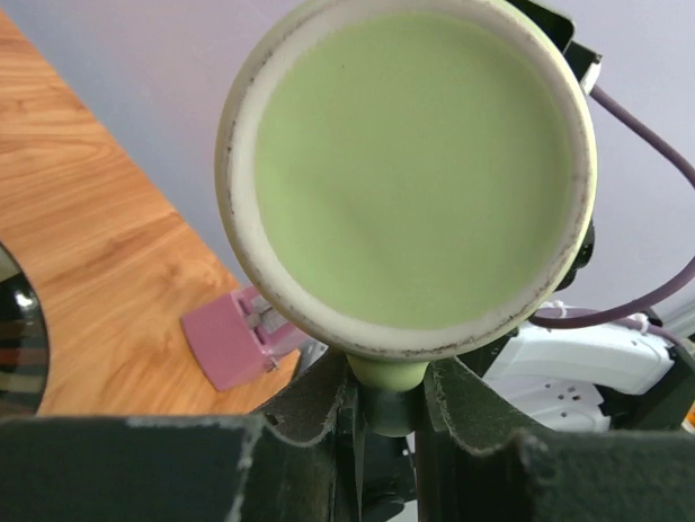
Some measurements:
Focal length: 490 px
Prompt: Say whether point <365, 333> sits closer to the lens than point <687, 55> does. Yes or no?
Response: yes

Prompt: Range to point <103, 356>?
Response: 43.3 cm

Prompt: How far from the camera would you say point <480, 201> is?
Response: 7.4 cm

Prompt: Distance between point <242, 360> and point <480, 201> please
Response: 47.9 cm

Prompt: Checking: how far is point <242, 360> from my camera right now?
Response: 52.1 cm

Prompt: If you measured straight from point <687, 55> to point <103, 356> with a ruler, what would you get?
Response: 76.3 cm

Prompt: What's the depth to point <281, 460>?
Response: 4.1 cm

